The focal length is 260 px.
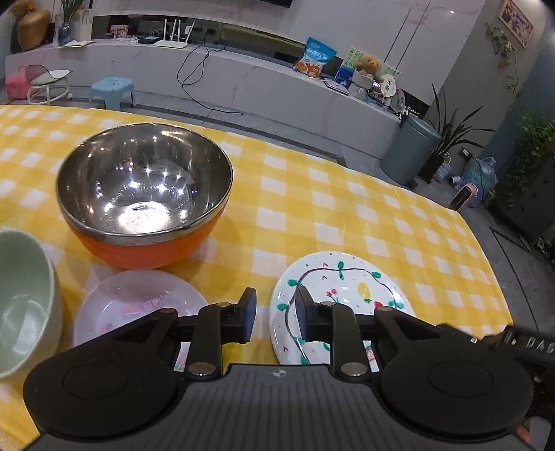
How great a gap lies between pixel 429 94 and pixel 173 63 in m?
1.61

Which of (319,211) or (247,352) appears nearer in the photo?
(247,352)

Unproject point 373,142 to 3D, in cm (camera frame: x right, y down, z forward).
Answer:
(57.4, -54.1, 143.2)

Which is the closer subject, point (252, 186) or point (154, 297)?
point (154, 297)

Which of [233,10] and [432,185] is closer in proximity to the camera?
[233,10]

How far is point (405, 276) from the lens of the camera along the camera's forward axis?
0.866ft

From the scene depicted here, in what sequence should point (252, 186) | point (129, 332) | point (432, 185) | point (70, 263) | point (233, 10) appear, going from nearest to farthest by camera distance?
point (129, 332) → point (70, 263) → point (252, 186) → point (233, 10) → point (432, 185)

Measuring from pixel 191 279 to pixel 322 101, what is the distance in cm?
136.0

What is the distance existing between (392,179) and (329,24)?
1.01m

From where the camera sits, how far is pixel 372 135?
4.589 feet

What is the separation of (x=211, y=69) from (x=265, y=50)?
0.38m

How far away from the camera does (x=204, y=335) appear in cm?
7.4

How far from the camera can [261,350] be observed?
6.45 inches

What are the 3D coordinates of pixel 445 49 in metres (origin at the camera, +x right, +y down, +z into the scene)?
(1.092, -1.187, 1.098)

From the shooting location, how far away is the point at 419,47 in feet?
3.73

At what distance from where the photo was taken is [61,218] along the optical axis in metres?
0.17

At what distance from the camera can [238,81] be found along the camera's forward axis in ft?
3.92

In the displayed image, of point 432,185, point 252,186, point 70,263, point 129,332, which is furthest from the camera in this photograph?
point 432,185

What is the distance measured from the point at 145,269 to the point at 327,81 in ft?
5.01

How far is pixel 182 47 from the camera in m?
1.06

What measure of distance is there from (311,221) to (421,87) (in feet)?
5.59

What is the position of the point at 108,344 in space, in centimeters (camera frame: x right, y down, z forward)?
(-5.1, 3.4, 6.0)

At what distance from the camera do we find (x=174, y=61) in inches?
42.41
